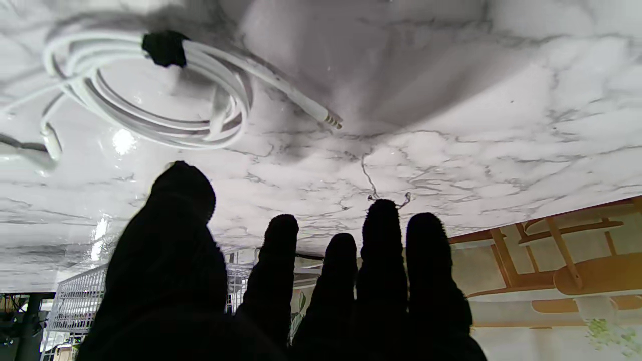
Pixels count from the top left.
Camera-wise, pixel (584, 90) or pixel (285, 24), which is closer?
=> pixel (285, 24)
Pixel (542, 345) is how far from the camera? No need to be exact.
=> 47 centimeters
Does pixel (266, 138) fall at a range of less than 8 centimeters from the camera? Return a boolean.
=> false
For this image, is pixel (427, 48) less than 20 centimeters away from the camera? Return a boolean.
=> true
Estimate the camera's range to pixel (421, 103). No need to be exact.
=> 13 centimeters
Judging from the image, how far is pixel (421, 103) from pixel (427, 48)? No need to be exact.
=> 3 centimeters
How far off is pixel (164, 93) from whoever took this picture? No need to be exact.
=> 11 centimeters
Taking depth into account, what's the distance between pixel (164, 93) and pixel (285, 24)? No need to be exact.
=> 6 centimeters
